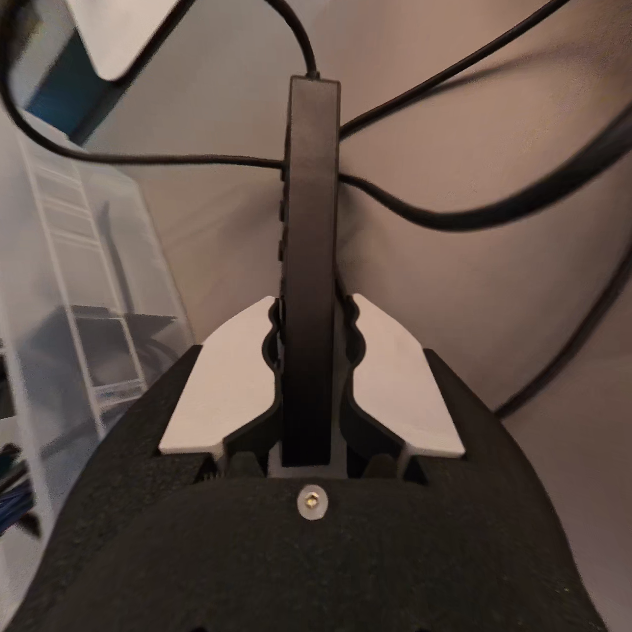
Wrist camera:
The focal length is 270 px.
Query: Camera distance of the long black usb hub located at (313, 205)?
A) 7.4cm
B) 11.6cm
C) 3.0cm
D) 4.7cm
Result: B
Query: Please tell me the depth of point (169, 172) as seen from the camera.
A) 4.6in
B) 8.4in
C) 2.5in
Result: B
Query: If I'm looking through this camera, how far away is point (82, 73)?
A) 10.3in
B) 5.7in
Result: A
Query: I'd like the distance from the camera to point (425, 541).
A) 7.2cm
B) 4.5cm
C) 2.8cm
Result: B
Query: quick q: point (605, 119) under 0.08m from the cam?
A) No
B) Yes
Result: A
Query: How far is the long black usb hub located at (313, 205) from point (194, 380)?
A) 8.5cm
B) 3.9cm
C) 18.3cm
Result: A
